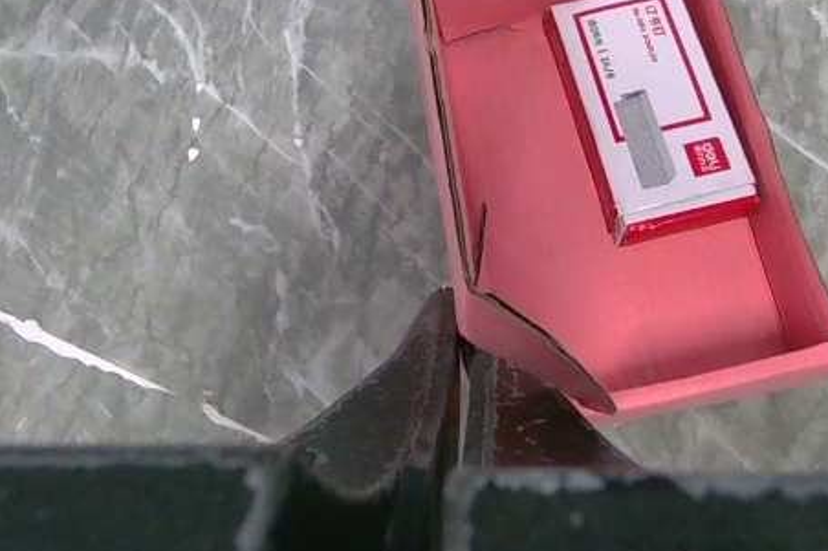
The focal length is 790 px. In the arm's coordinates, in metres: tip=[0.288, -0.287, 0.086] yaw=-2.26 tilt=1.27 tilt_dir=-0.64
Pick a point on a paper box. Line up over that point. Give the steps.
Paper box: pixel (686, 321)
Going straight down, the gripper lands at: (530, 377)
Gap right in the picture ≈ 0.042 m
Gap up in the picture ≈ 0.013 m
Picture right, in the arm's axes = (cos(yaw), sin(yaw)) = (cos(-2.26), sin(-2.26)) = (-0.636, -0.772)
Picture up, in the arm's axes = (-sin(yaw), cos(yaw)) = (0.772, -0.636)
Move = gap right × picture right + gap up × picture up = 0.042 × (-0.636, -0.772) + 0.013 × (0.772, -0.636) = (-0.017, -0.041) m
Target = tip + move = (0.288, -0.287) + (-0.017, -0.041) = (0.271, -0.328) m
Distance to move = √((-0.017)² + (-0.041)²) = 0.044 m
Already lined up (within 0.02 m)? 0.044 ≥ 0.02, so no
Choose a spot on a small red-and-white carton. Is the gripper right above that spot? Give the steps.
Small red-and-white carton: pixel (658, 134)
Going straight down, the gripper lands at: (530, 377)
Gap right in the picture ≈ 0.038 m
Gap up in the picture ≈ 0.058 m
Picture right, in the arm's axes = (cos(yaw), sin(yaw)) = (cos(-2.26), sin(-2.26)) = (-0.636, -0.772)
Picture up, in the arm's axes = (-sin(yaw), cos(yaw)) = (0.772, -0.636)
Move = gap right × picture right + gap up × picture up = 0.038 × (-0.636, -0.772) + 0.058 × (0.772, -0.636) = (0.021, -0.066) m
Target = tip + move = (0.288, -0.287) + (0.021, -0.066) = (0.309, -0.353) m
Distance to move = √(0.021² + (-0.066)²) = 0.069 m
Lined up (within 0.02 m)? 0.069 ≥ 0.02, so no
